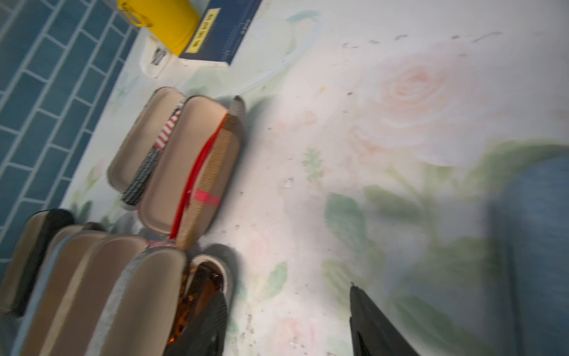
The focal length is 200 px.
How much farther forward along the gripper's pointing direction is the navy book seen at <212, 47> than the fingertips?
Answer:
Still 0.326 m.
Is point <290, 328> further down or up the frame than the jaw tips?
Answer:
Point <290, 328> is further down in the frame.
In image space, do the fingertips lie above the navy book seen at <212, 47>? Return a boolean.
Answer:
False.
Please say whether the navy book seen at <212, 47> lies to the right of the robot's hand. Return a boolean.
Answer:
false
